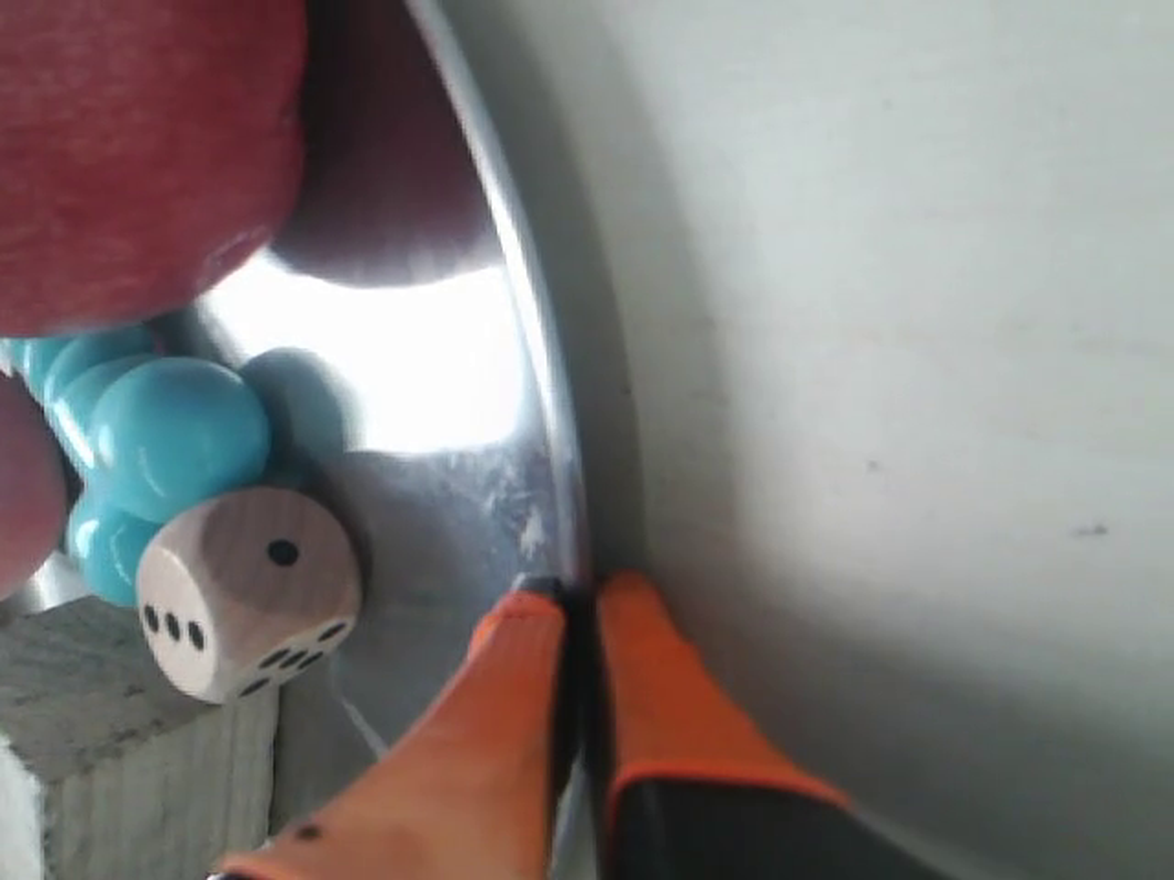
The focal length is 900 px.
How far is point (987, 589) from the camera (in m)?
0.09
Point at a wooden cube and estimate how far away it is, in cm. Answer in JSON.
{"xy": [129, 780], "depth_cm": 15.7}
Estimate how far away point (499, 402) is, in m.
0.13
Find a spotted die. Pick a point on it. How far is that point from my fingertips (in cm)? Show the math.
Where the fingertips would meet: at (580, 642), depth ≈ 12.0 cm
Spotted die: at (250, 593), depth ≈ 14.5 cm
Ahead = object depth - fingertip depth = 14.5 - 12.0 = 2.5 cm
Right of the fingertips ≈ -5.3 cm
Down from the fingertips ≈ -0.2 cm
Distance = √(ahead² + right² + down²) = √(2.5² + (-5.3)² + (-0.2)²) = 5.9 cm
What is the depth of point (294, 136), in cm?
13.7
